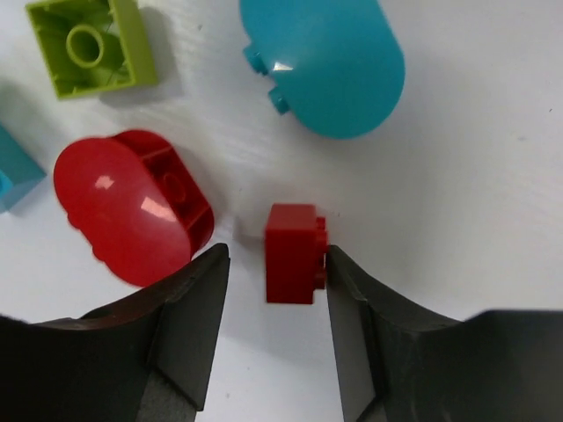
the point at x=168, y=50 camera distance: 13.7 cm
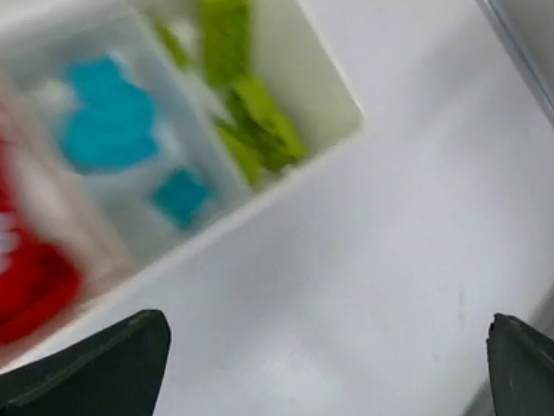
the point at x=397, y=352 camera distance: 47.3 cm
